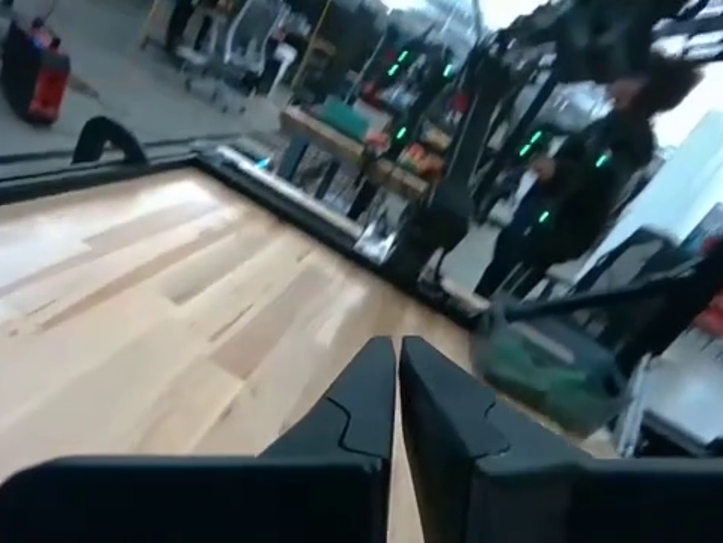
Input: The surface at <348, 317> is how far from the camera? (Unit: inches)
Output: 23.2 inches
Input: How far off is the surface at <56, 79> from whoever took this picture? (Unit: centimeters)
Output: 255.4 centimeters
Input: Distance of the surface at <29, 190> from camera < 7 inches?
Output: no
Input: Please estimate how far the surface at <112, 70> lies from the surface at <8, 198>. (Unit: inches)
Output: 176.2 inches
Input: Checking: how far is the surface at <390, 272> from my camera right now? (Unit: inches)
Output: 29.7 inches
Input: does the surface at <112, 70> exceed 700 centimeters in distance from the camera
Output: no
